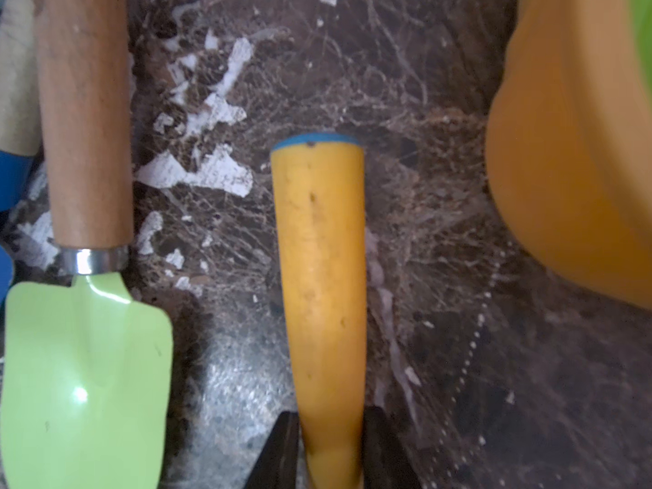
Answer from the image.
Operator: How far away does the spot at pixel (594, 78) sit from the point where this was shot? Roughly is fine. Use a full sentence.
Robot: From where the picture was taken, the spot at pixel (594, 78) is about 4 cm away.
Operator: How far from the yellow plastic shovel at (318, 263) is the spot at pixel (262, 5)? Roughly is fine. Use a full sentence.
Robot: Measured in 3D, the distance from the spot at pixel (262, 5) to the yellow plastic shovel at (318, 263) is 10 cm.
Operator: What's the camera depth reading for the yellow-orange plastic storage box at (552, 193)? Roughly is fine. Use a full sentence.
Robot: The estimated depth of the yellow-orange plastic storage box at (552, 193) from the camera is 6 cm.
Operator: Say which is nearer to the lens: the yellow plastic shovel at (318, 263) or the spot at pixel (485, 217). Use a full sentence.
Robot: For the yellow plastic shovel at (318, 263) versus the spot at pixel (485, 217), closer to the camera is the yellow plastic shovel at (318, 263).
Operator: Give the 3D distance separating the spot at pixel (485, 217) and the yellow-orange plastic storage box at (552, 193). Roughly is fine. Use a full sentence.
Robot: The yellow-orange plastic storage box at (552, 193) lies at a distance from the spot at pixel (485, 217) of about 5 cm.
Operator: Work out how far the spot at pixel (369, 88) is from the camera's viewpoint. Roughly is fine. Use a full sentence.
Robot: The estimated depth of the spot at pixel (369, 88) from the camera is 11 cm.
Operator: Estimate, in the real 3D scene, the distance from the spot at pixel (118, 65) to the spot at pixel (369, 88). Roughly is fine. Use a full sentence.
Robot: The distance from the spot at pixel (118, 65) to the spot at pixel (369, 88) is 8 cm.
